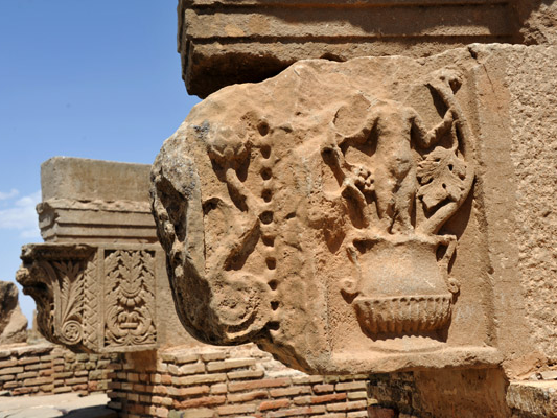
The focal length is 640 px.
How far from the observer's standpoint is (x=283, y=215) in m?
2.17

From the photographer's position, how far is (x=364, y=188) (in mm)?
2253

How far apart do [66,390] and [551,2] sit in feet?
26.3

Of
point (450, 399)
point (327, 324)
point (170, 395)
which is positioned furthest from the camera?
point (170, 395)

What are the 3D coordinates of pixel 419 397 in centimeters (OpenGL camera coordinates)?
(66, -88, -297)

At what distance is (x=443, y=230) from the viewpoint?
2334 mm

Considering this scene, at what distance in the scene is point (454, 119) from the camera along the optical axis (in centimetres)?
234

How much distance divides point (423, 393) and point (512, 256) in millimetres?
941

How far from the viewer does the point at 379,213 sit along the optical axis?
2264mm

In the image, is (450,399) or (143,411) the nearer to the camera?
(450,399)

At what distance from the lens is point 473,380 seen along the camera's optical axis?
2445 millimetres

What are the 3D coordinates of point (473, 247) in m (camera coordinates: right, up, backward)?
(0.70, -0.14, -2.29)

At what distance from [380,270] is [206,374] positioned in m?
3.90

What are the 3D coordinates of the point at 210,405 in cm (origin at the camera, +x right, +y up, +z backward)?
(-61, -176, -573)

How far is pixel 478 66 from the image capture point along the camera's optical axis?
236cm

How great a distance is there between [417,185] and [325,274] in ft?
1.61

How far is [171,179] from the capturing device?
2190 millimetres

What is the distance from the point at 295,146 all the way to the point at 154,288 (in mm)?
4224

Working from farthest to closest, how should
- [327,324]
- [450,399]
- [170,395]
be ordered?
[170,395]
[450,399]
[327,324]

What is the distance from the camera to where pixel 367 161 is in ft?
7.61

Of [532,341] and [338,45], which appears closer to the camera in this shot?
[532,341]

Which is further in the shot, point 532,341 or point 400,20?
point 400,20

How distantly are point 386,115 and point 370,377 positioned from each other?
6.22 feet
